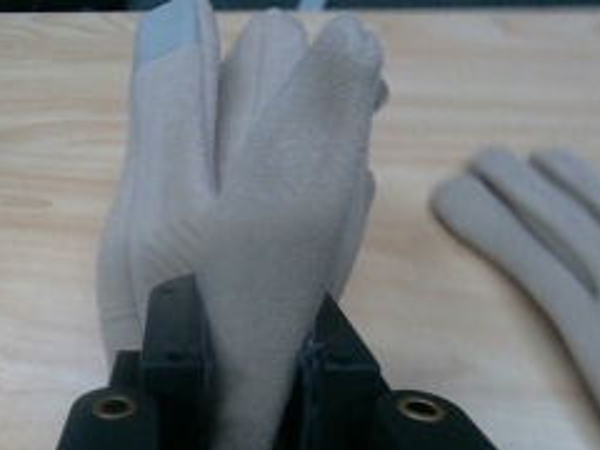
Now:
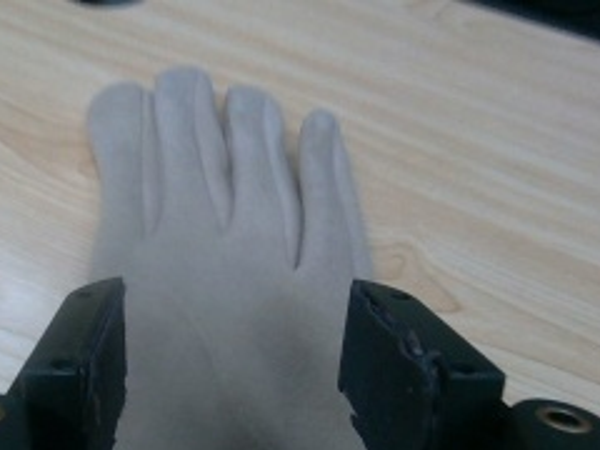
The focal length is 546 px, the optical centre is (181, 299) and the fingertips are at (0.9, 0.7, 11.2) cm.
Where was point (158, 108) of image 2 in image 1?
[508, 190]
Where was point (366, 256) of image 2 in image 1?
out of view
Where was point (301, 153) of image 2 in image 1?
out of view
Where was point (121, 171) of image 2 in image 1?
[516, 248]
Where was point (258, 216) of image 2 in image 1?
out of view
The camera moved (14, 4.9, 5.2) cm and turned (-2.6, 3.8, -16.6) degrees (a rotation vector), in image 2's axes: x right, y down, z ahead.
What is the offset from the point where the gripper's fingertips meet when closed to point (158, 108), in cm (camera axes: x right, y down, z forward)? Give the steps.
Same point in image 1: (508, 190)
Lens distortion: small
Without the rotation = (508, 190) rotated by (2.6, -3.8, 16.6) degrees = (483, 259)
Parallax in x = 483 - 158 = 325 px
Pixels from centre = 483 - 181 = 302 px
Depth = (focal length · move right - pixels from centre · move ahead) / parallax = (546 · 14 - 302 · 5.2) / 325 = (7644 - 1570.4) / 325 = 6073.6 / 325 = 18.7 cm
Right of the camera = (x - centre x) · depth / focal length = (158 - 181) · 18.7 / 546 = -0.8 cm
Down from the camera = (y - centre y) · depth / focal length = (108 - 299) · 18.7 / 546 = -6.5 cm
Offset = (right, down, depth) - fingertips = (-0.8, -6.5, 18.7) - (0.9, 0.7, 11.2) = (-1.7, -7.2, 7.5) cm
Would closing now pinch that exact spot? no
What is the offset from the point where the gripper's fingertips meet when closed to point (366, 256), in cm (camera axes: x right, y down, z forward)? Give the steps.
Same point in image 1: out of view, so can't triangulate
Estimated depth ≈ 16.5 cm
Right of the camera = (x - centre x) · depth / focal length = (366 - 181) · 16.5 / 546 = 5.6 cm
Down from the camera = (y - centre y) · depth / focal length = (256 - 299) · 16.5 / 546 = -1.3 cm
Offset = (right, down, depth) - fingertips = (5.6, -1.3, 16.5) - (0.9, 0.7, 11.2) = (4.7, -2.0, 5.3) cm
Would closing now pinch that exact spot? no
